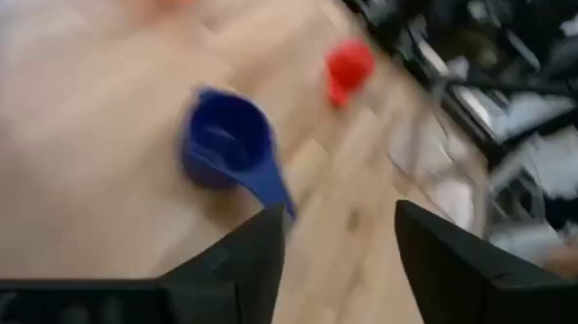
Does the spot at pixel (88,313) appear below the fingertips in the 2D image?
Yes.

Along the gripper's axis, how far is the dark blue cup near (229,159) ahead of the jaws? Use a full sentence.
Ignoring sideways offset, the dark blue cup near (229,159) is ahead of the fingertips along the tool axis by 19.8 cm.

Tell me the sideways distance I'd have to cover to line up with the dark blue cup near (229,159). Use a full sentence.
To line the gripper up with the dark blue cup near (229,159), it needs to move 9.6 cm to the left.

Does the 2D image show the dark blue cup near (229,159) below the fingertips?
No.

